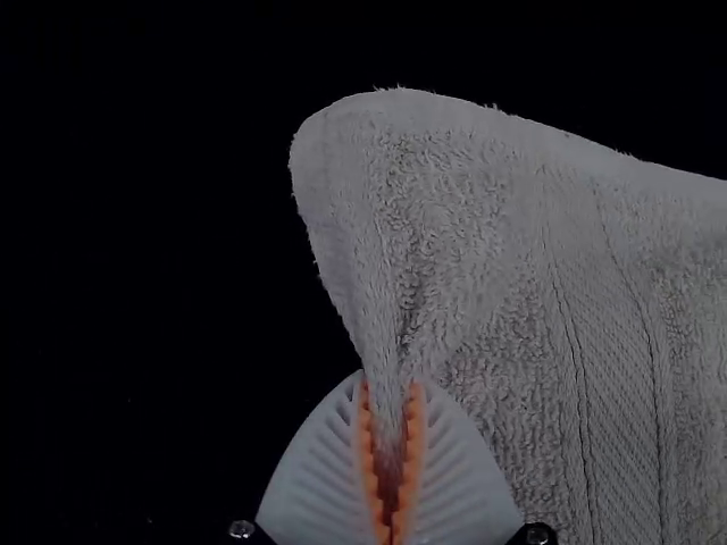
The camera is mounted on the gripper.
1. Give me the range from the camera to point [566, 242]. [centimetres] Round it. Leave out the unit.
16
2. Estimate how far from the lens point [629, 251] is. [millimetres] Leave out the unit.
159
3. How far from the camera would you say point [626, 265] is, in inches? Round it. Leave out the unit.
6
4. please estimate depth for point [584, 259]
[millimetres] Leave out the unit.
158
